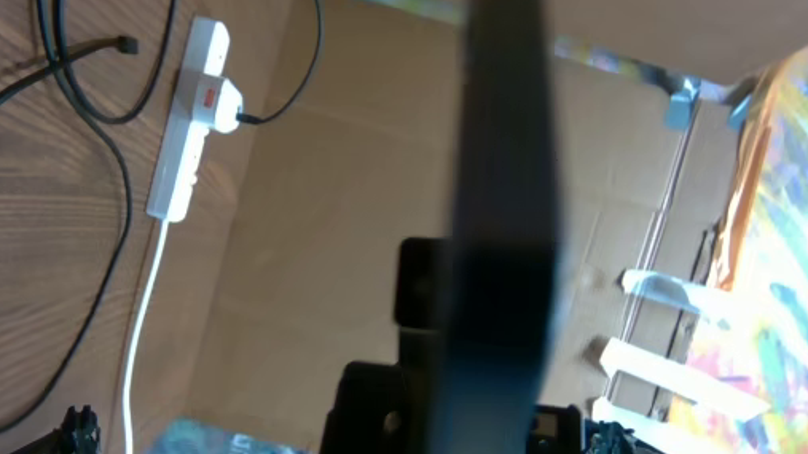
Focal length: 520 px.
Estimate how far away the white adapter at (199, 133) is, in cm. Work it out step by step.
Real size: about 20.3 cm
Endpoints: (178, 221), (225, 27)
Size in pixels = sqrt((225 - 178)^2 + (221 - 27)^2) = 200 px
Depth = focal length * real size / size in pixels = 520 * 20.3 / 200 = 52.8 cm
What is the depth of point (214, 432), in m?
0.95
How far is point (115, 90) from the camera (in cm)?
39.7
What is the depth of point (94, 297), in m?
0.46
